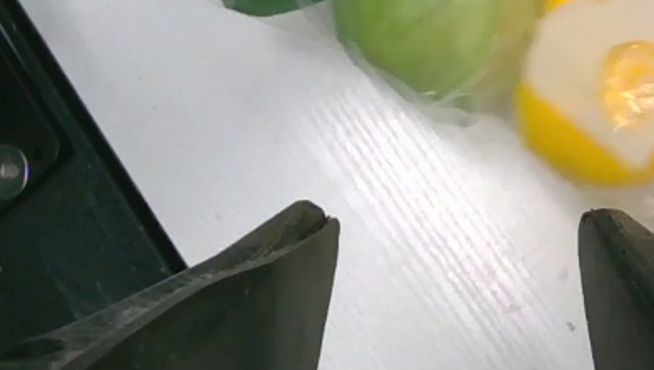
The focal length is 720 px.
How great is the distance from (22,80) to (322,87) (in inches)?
7.03

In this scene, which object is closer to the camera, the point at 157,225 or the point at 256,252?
the point at 256,252

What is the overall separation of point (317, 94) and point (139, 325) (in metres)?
0.291

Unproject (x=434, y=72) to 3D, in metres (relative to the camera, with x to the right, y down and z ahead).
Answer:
(0.037, -0.038, 0.241)

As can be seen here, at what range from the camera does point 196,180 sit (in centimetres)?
40.0

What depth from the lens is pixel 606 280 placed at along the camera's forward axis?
11.6 centimetres

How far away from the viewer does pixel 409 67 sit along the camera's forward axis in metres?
0.245

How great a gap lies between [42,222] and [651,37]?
35.3 centimetres

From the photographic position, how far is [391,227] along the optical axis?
35.6 cm

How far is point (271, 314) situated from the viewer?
0.106 m

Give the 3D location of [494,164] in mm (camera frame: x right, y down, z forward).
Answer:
(79, -10, 333)

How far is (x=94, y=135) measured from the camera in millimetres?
428

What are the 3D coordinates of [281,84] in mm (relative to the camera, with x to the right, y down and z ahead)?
(-22, -52, 379)

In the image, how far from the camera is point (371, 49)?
0.251 metres

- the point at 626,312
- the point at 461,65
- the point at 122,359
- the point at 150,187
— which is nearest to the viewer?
the point at 122,359

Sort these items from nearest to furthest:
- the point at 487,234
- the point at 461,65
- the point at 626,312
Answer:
the point at 626,312
the point at 461,65
the point at 487,234

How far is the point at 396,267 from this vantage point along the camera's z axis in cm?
35.5

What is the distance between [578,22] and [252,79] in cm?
21.2

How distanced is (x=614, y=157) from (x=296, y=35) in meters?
0.211

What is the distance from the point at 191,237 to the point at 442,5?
8.66 inches

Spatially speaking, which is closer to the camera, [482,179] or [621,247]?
[621,247]

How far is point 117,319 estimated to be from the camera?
3.59 inches

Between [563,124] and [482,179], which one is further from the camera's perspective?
[482,179]
